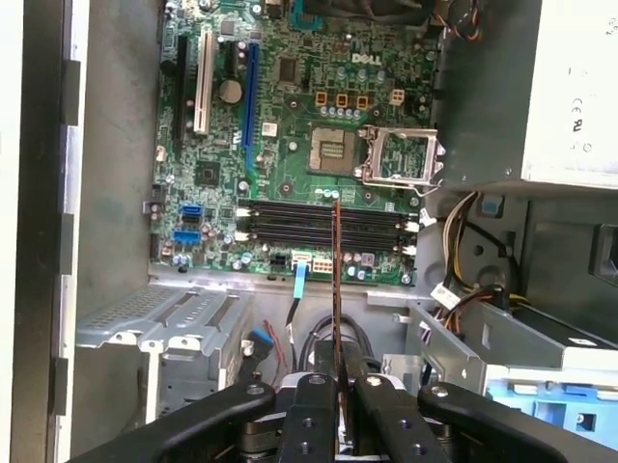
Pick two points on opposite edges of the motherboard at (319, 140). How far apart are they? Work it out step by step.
Physical span ≈ 24.4 cm
Edges: (157, 131), (435, 148)
Apparent span = √((435 - 157)² + (148 - 131)²) = 279 px
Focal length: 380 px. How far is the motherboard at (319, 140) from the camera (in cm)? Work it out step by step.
Depth = focal length · physical span / apparent span = 380 · 24.4 / 279 = 33.2 cm
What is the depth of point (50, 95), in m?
0.18
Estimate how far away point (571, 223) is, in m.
0.31
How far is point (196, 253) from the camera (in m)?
0.35
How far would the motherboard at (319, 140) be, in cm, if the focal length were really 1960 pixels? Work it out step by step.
Depth = focal length · physical span / apparent span = 1960 · 24.4 / 279 = 171.4 cm
